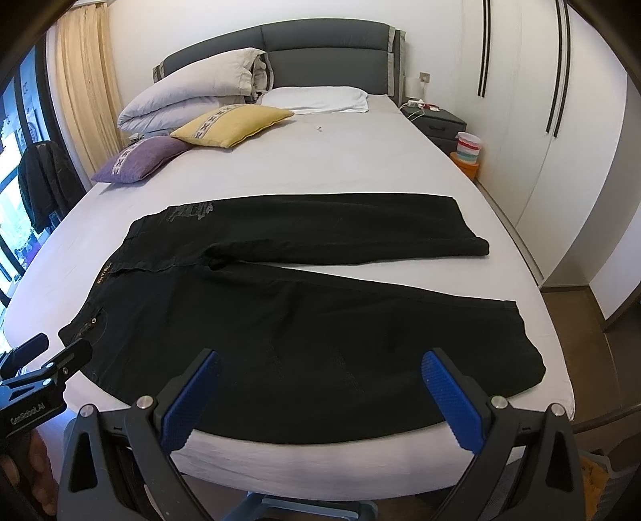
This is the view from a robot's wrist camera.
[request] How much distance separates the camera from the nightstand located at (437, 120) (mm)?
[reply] roughly 1491 mm
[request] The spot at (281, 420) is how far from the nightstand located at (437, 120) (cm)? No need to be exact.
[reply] roughly 211 cm
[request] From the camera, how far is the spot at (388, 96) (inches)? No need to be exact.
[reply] roughly 59 in
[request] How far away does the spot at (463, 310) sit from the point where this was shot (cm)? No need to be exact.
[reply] roughly 30 cm
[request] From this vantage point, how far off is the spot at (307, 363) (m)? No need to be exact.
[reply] roughly 0.27 m
